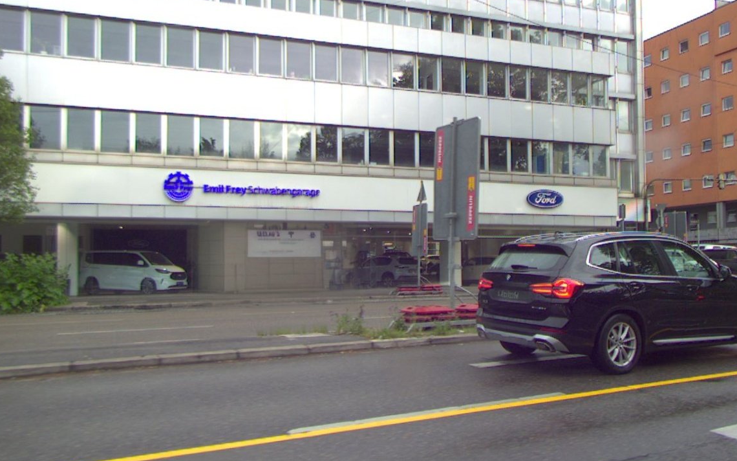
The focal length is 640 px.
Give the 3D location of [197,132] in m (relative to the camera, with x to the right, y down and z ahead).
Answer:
(-8.57, -4.70, 31.72)

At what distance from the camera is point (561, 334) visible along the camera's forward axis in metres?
7.19

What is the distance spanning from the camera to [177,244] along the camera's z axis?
39687 mm

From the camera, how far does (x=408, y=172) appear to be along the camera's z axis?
29.2 m

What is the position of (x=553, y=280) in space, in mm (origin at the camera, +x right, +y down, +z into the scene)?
(2106, 539, 7277)

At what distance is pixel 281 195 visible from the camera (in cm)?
2695

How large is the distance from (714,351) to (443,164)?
5094 mm

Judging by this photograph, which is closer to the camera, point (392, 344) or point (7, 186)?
point (392, 344)

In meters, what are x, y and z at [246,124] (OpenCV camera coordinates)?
(-5.45, -4.55, 28.45)

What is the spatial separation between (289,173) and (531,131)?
1263cm

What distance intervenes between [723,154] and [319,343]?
243 ft

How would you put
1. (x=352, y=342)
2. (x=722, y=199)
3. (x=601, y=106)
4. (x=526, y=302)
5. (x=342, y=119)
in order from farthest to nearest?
(x=722, y=199)
(x=601, y=106)
(x=342, y=119)
(x=352, y=342)
(x=526, y=302)

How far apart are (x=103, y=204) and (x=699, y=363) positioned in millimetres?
22048

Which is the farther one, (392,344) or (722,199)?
(722,199)

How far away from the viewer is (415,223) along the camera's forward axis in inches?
1022

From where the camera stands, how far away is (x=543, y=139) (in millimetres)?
32572

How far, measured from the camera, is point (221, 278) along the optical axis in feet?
86.6

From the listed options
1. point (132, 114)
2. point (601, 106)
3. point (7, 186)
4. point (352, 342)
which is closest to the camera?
point (352, 342)

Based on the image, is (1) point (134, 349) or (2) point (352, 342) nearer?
(1) point (134, 349)

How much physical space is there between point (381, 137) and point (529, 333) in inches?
966

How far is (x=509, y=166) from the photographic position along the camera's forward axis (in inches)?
1242

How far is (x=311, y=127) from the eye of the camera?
91.5 ft

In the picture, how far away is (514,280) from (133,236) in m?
35.1
